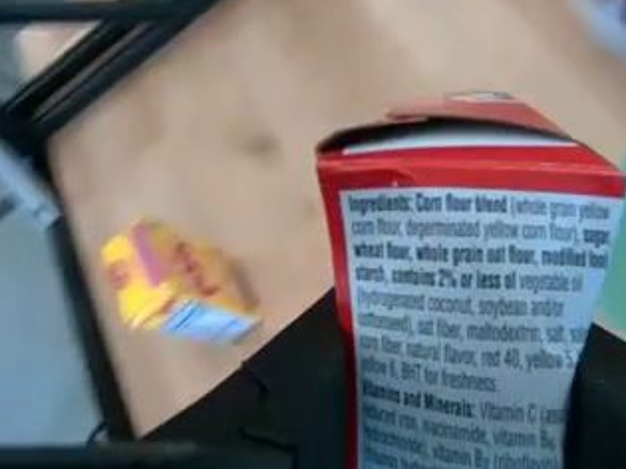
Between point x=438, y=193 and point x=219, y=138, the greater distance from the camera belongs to point x=219, y=138.
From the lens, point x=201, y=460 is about 4 cm away.
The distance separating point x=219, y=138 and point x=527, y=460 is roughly 59 cm.
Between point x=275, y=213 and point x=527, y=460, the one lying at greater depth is point x=275, y=213.
